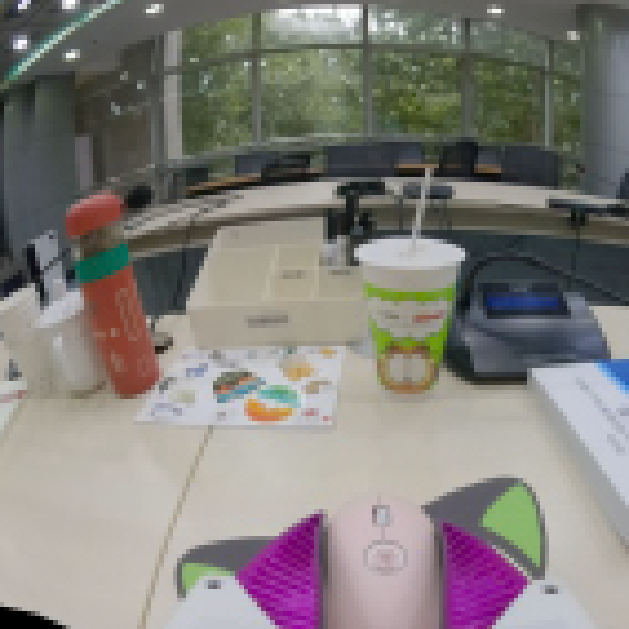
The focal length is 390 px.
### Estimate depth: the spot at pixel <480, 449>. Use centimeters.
around 27.7 centimeters

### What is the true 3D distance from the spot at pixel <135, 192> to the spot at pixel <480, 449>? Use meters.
around 0.479 meters

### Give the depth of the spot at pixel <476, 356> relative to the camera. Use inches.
around 14.2 inches

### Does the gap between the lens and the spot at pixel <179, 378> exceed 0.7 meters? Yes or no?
no

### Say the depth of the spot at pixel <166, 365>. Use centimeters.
around 46.0 centimeters

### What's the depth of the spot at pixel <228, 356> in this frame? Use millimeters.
around 458 millimeters

